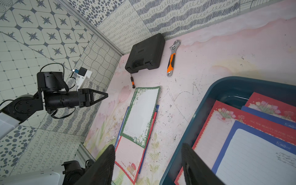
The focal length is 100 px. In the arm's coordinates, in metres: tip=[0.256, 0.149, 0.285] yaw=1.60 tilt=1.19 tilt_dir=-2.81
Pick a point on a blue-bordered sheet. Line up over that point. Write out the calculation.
Blue-bordered sheet: pixel (256, 152)
Where the gripper would land: (207, 164)
Gap right in the picture ≈ 0.106 m
Gap up in the picture ≈ 0.018 m
Picture right, in the arm's axes = (cos(yaw), sin(yaw)) = (cos(1.60), sin(1.60)) = (-0.029, 1.000)
Picture up, in the arm's axes = (-sin(yaw), cos(yaw)) = (-1.000, -0.029)
Move = gap right × picture right + gap up × picture up = 0.106 × (-0.029, 1.000) + 0.018 × (-1.000, -0.029) = (-0.021, 0.105) m
Goal = tip + move = (0.256, 0.149) + (-0.021, 0.105) = (0.235, 0.254) m
Distance to move = √((-0.021)² + 0.105²) = 0.107 m
Already lined up (within 0.02 m)? 0.107 ≥ 0.02, so no
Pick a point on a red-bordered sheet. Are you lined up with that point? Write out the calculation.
Red-bordered sheet: pixel (211, 136)
Where the gripper would land: (207, 164)
Gap right in the picture ≈ 0.031 m
Gap up in the picture ≈ 0.059 m
Picture right, in the arm's axes = (cos(yaw), sin(yaw)) = (cos(1.60), sin(1.60)) = (-0.029, 1.000)
Picture up, in the arm's axes = (-sin(yaw), cos(yaw)) = (-1.000, -0.029)
Move = gap right × picture right + gap up × picture up = 0.031 × (-0.029, 1.000) + 0.059 × (-1.000, -0.029) = (-0.060, 0.029) m
Goal = tip + move = (0.256, 0.149) + (-0.060, 0.029) = (0.196, 0.178) m
Distance to move = √((-0.060)² + 0.029²) = 0.067 m
Lined up (within 0.02 m)? 0.067 ≥ 0.02, so no
